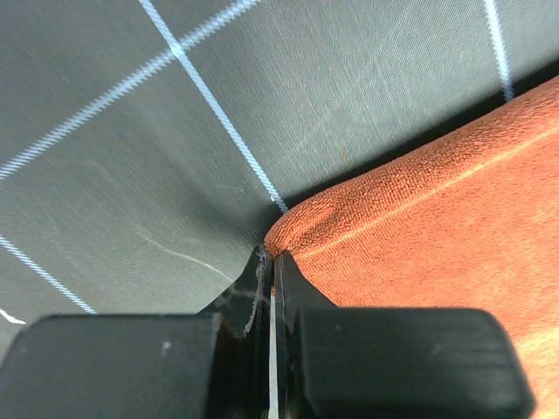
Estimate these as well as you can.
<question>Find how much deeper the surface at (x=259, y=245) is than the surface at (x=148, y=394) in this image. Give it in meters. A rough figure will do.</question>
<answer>0.12 metres farther.</answer>
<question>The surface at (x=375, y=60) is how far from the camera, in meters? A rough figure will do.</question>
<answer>Close to 0.13 metres.</answer>
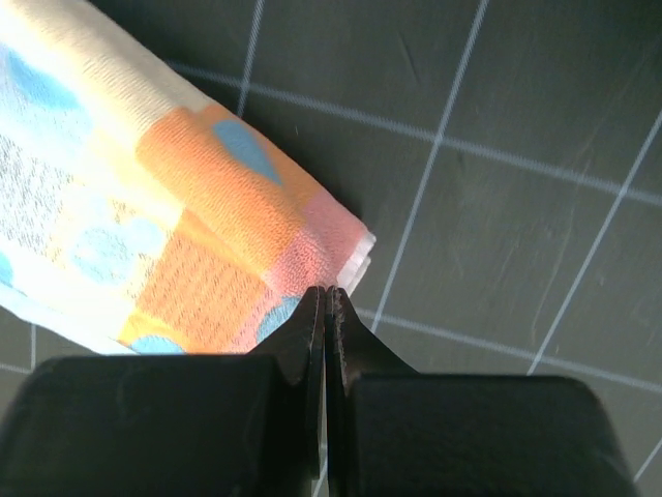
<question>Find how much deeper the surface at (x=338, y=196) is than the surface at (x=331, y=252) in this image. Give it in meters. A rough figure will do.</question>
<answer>0.07 metres farther.</answer>
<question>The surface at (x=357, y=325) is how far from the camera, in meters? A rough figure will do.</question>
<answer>Close to 0.10 metres.</answer>
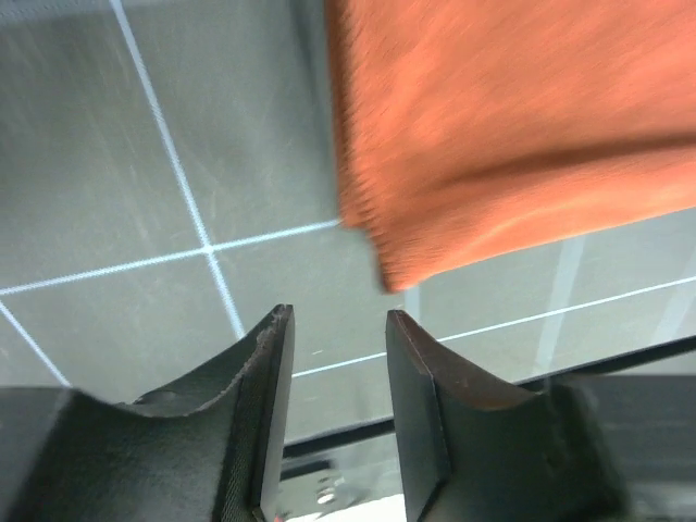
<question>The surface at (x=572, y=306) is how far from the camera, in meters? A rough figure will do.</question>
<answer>Close to 0.30 metres.</answer>
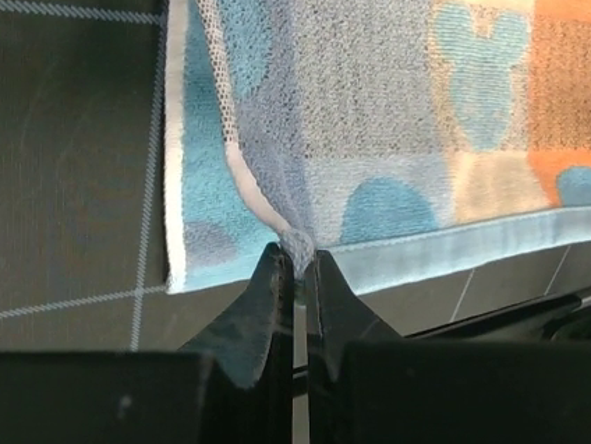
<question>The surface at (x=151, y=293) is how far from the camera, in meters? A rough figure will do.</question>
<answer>Close to 0.23 metres.</answer>
